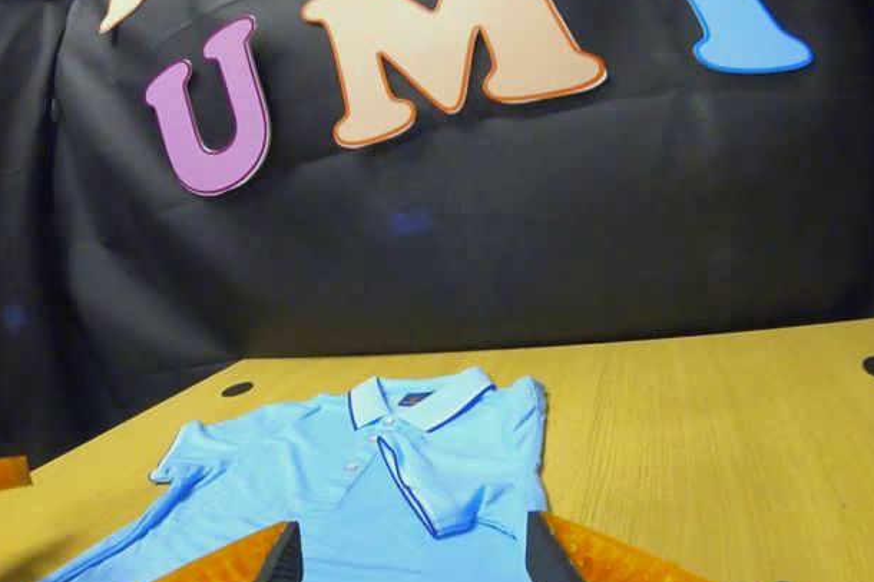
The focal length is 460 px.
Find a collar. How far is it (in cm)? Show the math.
Location: (450, 390)
Endpoints: (350, 409), (479, 396)
Span in pixels = sqrt((479 - 350)**2 + (409 - 396)**2) = 130 px
Actual span ~ 14.4 cm
Depth = focal length * actual span / span in pixels = 460 * 14.4 / 130 = 51.0 cm
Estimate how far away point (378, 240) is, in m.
0.62
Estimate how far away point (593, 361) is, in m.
0.51
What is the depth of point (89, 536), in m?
0.32
